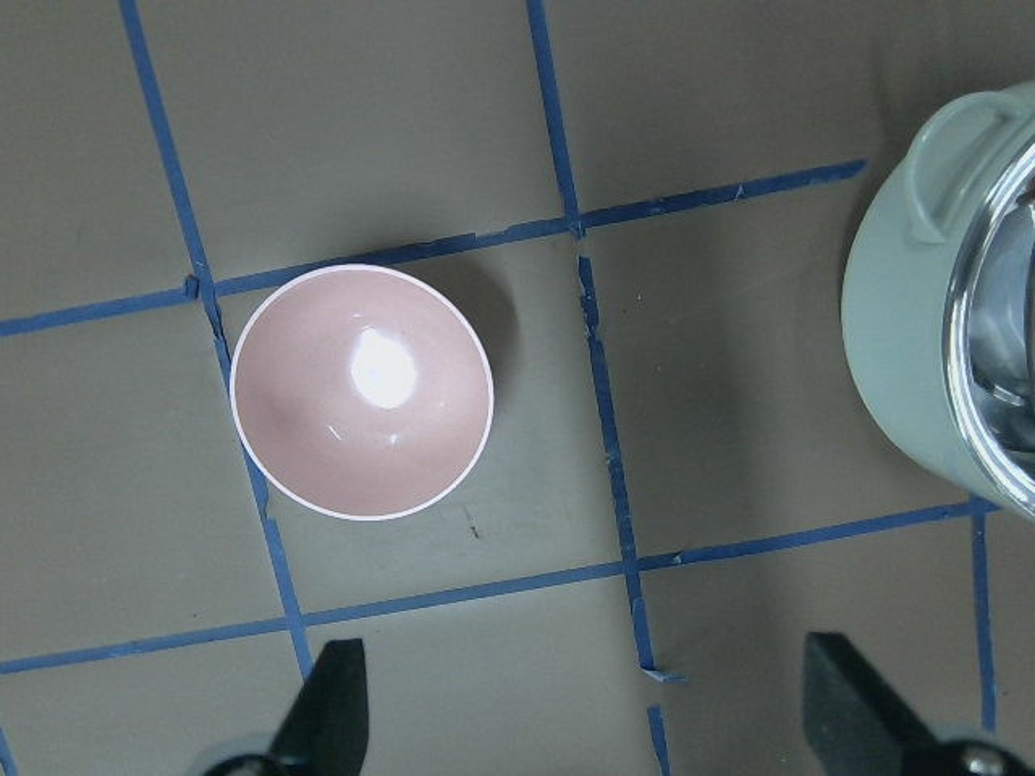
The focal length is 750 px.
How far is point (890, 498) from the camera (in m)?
0.51
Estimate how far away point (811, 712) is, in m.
0.14
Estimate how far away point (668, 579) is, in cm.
51.8
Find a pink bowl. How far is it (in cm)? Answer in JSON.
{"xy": [361, 379], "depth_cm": 48.2}
